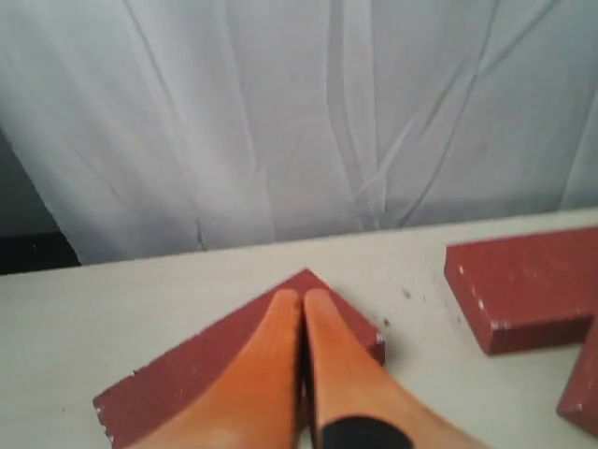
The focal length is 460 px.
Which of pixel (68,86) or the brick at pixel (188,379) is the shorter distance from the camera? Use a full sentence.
From the camera's viewpoint, the closer of pixel (68,86) and the brick at pixel (188,379) is the brick at pixel (188,379).
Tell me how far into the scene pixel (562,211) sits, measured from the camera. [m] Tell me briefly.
Looking through the camera, pixel (562,211) is about 0.642m away.
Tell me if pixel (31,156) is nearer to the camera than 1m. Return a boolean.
True
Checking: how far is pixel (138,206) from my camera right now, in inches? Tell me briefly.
Along the camera's viewing axis, pixel (138,206) is 24.6in out.
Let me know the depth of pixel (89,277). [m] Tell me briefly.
The depth of pixel (89,277) is 0.597m.
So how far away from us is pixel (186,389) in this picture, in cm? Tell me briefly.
Along the camera's viewing axis, pixel (186,389) is 40.1cm out.
